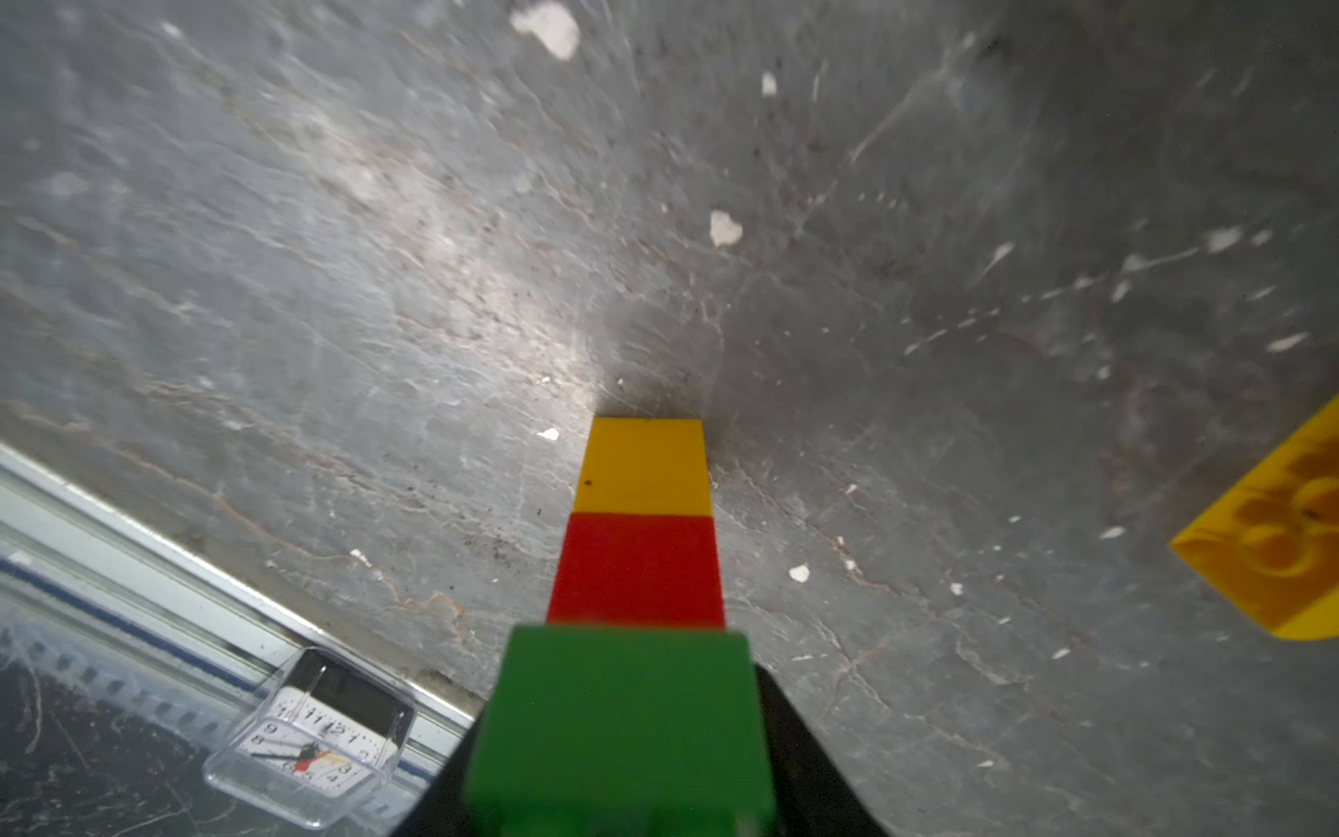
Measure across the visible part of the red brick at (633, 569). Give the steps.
Physical size ≈ 3.2 cm
Edge pixels: (558, 567), (719, 573)
Size in the image = √((719 − 558)² + (573 − 567)²) = 161 px
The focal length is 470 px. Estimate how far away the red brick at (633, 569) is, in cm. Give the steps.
Depth = focal length × physical size ÷ size in the image = 470 × 3.2 ÷ 161 = 9.3 cm
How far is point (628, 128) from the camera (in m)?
0.101
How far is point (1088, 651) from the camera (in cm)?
17.8
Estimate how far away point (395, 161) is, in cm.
10.6
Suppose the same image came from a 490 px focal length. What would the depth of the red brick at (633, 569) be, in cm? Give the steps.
Depth = focal length × physical size ÷ size in the image = 490 × 3.2 ÷ 161 = 9.7 cm
